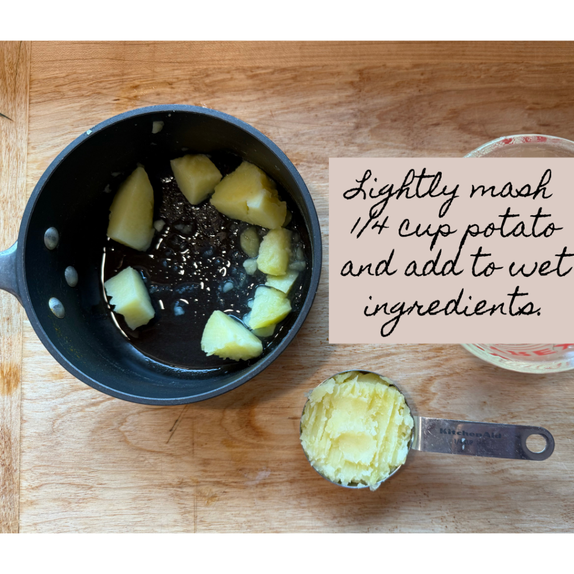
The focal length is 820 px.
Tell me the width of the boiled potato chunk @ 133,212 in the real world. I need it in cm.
roughly 2.6 cm

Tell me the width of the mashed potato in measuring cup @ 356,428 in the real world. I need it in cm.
roughly 6.4 cm

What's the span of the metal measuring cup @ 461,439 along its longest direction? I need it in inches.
roughly 5.6 in

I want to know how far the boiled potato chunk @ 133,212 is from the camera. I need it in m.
roughly 0.498 m

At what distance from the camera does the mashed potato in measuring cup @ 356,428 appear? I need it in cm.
roughly 46.8 cm

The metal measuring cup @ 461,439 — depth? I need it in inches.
roughly 18.2 in

